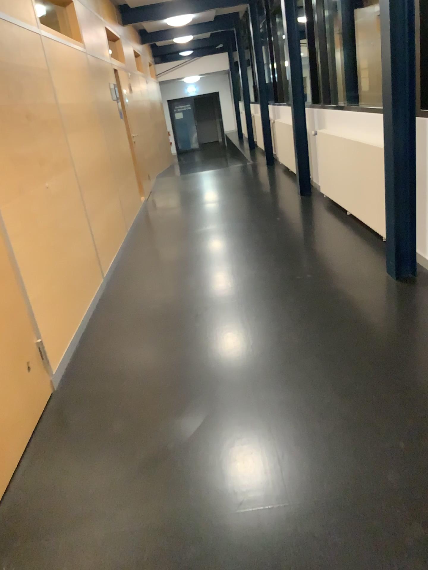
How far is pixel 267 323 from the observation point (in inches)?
121

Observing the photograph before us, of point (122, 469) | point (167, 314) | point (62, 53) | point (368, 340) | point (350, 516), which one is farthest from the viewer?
point (62, 53)

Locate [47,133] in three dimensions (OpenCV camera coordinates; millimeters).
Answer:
(-1173, -1026, 3369)

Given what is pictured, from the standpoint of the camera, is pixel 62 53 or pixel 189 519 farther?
pixel 62 53

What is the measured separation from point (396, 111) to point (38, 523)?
302cm

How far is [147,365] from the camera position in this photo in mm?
2826

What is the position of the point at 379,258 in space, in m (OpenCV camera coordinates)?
(1.33, -0.16, 3.82)

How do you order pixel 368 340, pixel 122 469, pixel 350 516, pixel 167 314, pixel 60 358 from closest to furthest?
1. pixel 350 516
2. pixel 122 469
3. pixel 368 340
4. pixel 60 358
5. pixel 167 314

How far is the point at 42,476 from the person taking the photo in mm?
2080

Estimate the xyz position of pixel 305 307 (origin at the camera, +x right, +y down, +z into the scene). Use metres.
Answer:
(0.62, 0.19, 3.20)

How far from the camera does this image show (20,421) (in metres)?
2.20

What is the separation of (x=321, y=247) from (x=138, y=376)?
7.34 feet

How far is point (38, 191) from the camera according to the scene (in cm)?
296

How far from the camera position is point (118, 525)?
69.5 inches

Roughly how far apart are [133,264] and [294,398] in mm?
2741

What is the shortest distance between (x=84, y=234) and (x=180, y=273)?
89 cm

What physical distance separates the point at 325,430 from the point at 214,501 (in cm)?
58

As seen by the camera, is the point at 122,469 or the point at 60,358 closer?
the point at 122,469

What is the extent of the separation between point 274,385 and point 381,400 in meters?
0.52

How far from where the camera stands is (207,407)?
2.35 m

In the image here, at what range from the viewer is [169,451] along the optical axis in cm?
209

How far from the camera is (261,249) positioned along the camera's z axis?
449 cm

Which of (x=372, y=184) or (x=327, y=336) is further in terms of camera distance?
(x=372, y=184)
